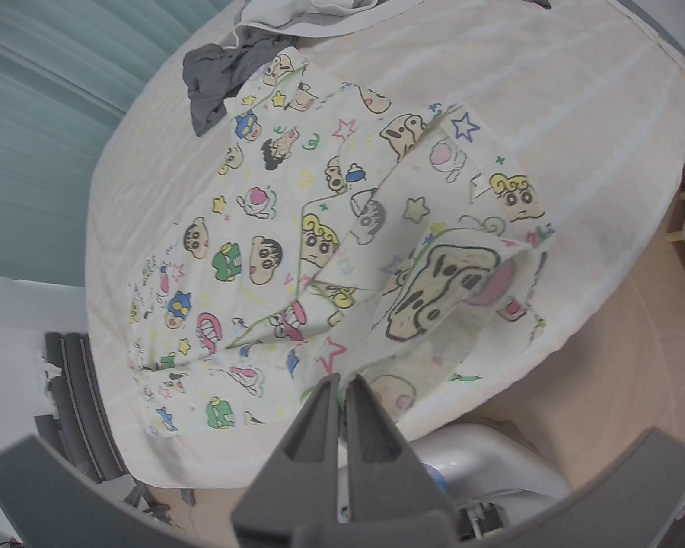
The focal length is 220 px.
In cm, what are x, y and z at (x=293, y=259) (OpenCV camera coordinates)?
(-4.9, -1.4, 22.1)

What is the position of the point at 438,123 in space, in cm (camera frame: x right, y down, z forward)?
(9.1, -13.8, 17.3)

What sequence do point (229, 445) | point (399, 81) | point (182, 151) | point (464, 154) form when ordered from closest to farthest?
point (464, 154) < point (399, 81) < point (229, 445) < point (182, 151)

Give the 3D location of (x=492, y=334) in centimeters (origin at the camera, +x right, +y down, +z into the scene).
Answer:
(9.6, 4.0, 12.6)

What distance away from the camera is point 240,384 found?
0.719 ft

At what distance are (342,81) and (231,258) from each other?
0.828 feet

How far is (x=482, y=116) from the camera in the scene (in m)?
0.17

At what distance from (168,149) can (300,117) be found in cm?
37.1

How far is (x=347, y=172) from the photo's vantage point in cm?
19.7

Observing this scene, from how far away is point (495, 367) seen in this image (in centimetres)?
12.6

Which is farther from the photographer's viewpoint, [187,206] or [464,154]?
[187,206]

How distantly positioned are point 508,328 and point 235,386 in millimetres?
262

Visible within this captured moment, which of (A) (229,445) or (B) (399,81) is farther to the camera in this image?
(A) (229,445)

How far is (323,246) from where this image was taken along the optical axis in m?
0.20

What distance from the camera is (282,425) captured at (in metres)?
0.21

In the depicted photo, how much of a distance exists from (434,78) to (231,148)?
10.53 inches

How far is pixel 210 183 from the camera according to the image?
0.847 feet

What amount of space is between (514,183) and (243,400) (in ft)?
1.09

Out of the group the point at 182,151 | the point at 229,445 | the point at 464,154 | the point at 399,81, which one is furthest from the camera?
the point at 182,151

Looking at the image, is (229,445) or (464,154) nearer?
(464,154)

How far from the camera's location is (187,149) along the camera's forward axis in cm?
32.9

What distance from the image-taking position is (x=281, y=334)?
209 millimetres

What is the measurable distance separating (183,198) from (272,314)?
273mm
